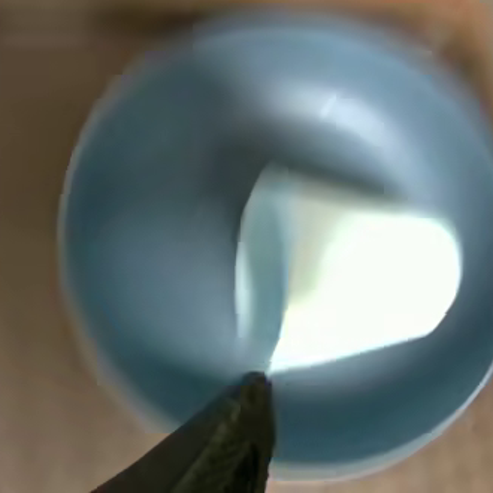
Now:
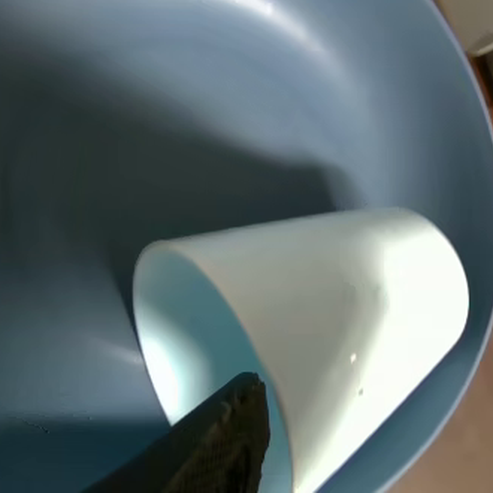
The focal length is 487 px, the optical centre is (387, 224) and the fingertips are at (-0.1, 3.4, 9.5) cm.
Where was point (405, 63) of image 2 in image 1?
[461, 170]
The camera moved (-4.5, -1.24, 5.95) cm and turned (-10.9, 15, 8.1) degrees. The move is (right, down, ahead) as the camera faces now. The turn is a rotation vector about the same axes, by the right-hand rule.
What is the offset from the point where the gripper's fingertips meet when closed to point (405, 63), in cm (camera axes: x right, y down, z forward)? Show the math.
Same point in image 1: (461, 170)
Lens distortion: small
With the camera's turn undone = (461, 170) rotated by (10.9, -15, -8.1) degrees = (318, 72)
Parallax in x = 318 - 405 = -87 px
Pixels from centre = 318 - 387 = -69 px
Depth = (focal length × move right - pixels from centre × move ahead) / parallax = (487 × (-4.5) - (-69) × 5.95) / (-87) = (-2191.5 - (-410.55)) / (-87) = -1780.95 / (-87) = 20.5 cm
Right of the camera = (x - centre x) × depth / focal length = (405 - 387) × 20.5 / 487 = 0.8 cm
Down from the camera = (y - centre y) × depth / focal length = (63 - 224) × 20.5 / 487 = -6.8 cm
Offset = (right, down, depth) - fingertips = (0.8, -6.8, 20.5) - (-0.1, 3.4, 9.5) = (0.9, -10.2, 11.0) cm
Would the fingertips close on that exact spot? no
